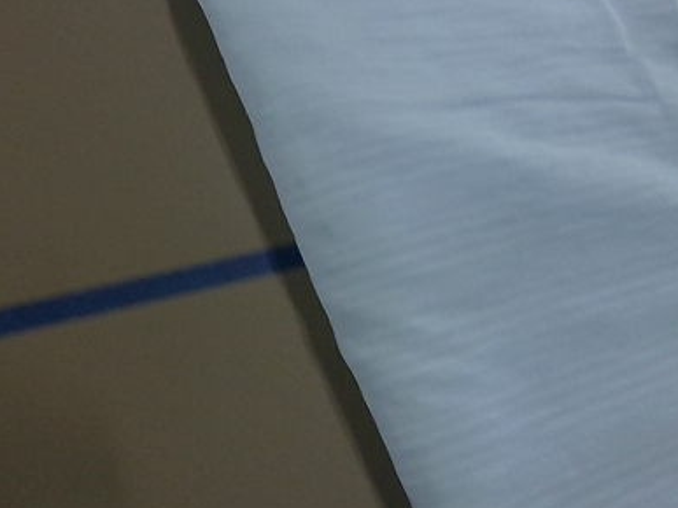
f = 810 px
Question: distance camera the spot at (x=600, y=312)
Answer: Approx. 0.319 meters.

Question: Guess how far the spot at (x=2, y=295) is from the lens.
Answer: Approx. 0.272 meters.

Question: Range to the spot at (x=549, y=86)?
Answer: Approx. 0.353 meters.

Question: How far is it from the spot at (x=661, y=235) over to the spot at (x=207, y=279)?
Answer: Approx. 0.185 meters.

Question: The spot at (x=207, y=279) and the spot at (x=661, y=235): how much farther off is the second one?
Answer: Approx. 0.047 meters.

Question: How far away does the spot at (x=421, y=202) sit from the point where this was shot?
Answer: Approx. 0.313 meters.

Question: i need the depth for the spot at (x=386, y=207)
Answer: Approx. 0.312 meters.

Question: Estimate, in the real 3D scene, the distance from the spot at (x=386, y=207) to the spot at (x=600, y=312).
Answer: Approx. 0.092 meters.

